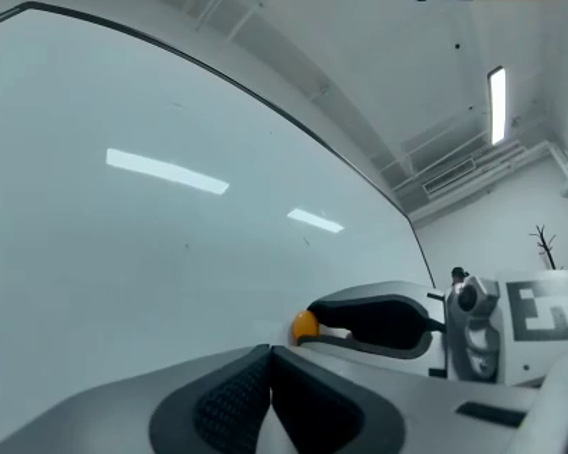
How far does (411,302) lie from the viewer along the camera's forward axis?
0.488 feet

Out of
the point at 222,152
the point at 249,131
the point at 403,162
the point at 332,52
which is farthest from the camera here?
the point at 403,162

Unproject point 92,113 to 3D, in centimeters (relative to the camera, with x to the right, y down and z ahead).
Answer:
(-16.2, -10.2, 12.9)

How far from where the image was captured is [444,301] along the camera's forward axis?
0.143 meters

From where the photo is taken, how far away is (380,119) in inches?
94.84

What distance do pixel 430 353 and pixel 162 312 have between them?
17.7 cm

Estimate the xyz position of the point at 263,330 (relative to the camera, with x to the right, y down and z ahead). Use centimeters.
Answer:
(-1.6, 8.4, 15.8)

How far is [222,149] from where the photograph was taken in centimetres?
22.1

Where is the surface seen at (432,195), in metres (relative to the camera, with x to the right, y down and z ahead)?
(2.576, -0.574, 3.273)

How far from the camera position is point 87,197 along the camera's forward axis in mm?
107

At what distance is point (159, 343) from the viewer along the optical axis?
102 mm

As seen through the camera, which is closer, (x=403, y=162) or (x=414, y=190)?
(x=403, y=162)

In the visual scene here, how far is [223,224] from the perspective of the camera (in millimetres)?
179

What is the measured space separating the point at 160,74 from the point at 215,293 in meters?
0.269

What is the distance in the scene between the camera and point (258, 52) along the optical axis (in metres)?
1.623

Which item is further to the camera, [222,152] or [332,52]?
[332,52]

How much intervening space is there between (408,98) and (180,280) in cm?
306.8

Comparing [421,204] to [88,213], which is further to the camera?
[421,204]

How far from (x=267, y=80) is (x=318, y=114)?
741 mm

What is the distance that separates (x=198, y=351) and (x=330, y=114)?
2.778 metres

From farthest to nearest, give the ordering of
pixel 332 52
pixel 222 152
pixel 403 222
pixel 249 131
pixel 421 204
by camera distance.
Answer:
1. pixel 421 204
2. pixel 332 52
3. pixel 403 222
4. pixel 249 131
5. pixel 222 152

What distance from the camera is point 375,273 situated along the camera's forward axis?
362mm

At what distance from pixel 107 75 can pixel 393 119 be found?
120.37 inches
